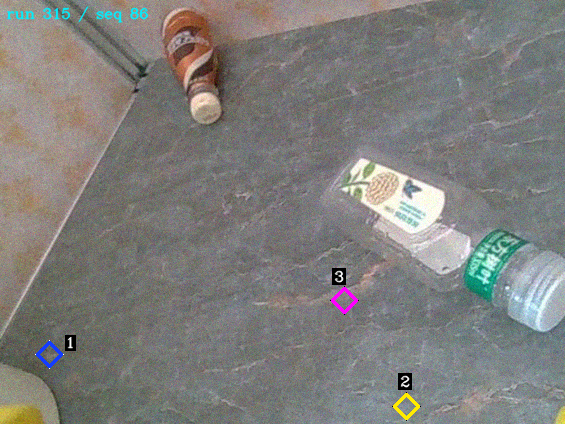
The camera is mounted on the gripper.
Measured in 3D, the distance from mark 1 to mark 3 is 34.7 centimetres.
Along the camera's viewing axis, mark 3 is 36.3 centimetres out.
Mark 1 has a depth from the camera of 53.2 centimetres.
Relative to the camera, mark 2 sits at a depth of 30.0 centimetres.
